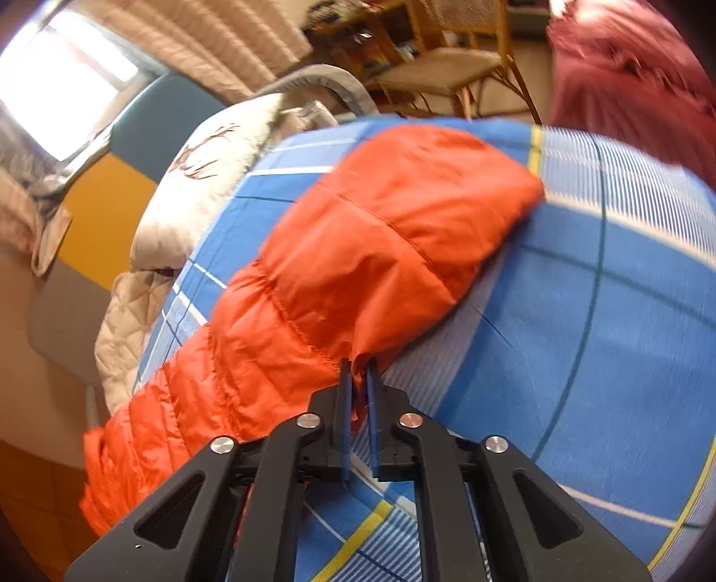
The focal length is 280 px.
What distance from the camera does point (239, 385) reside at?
0.430 ft

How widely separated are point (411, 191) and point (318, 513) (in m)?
0.158

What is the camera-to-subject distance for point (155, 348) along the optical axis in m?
0.272

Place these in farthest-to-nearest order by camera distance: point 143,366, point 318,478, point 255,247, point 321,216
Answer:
point 143,366 > point 255,247 > point 321,216 > point 318,478

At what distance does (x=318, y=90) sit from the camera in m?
0.579

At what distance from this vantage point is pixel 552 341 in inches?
3.58

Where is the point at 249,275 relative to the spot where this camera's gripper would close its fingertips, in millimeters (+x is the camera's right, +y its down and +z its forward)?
(-66, -51, 25)

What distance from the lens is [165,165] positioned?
26.42 inches

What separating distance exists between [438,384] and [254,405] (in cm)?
8.8

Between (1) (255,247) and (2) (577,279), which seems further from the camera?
(1) (255,247)

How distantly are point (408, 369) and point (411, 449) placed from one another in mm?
52

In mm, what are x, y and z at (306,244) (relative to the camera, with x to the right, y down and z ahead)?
(-25, -27, 131)

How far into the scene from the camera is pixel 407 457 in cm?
6.4

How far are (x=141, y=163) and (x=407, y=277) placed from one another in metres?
0.996

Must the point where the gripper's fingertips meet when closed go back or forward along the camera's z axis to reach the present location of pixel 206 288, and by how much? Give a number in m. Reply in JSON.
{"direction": "forward", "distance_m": 0.119}

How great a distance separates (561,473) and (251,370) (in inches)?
5.87

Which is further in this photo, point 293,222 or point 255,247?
point 255,247

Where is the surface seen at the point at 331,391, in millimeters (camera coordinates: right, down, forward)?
(-10, 32, 94)

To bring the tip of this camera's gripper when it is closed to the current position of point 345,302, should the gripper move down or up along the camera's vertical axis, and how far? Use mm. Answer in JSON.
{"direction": "up", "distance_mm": 36}

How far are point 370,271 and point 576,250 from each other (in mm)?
96

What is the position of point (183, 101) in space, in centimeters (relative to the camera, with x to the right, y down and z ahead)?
(-62.3, -70.8, 64.1)

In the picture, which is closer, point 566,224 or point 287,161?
point 566,224

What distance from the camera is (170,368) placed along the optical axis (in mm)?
179

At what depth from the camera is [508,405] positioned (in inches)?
3.59

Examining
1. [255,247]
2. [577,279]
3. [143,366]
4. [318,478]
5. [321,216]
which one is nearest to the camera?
[318,478]

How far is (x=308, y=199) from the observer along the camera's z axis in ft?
0.480

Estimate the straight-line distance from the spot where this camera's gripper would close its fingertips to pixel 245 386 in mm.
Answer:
60
